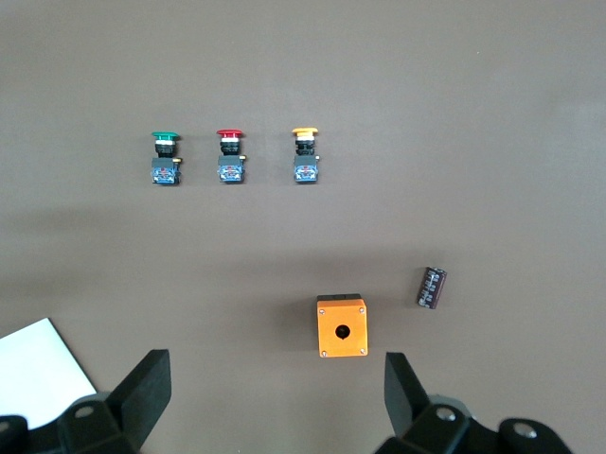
Is the arm lined up on the orange box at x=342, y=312, give or take 50 mm?
Answer: no
By how much should the gripper move forward to bring its tips level with the orange box?
Answer: 368 mm
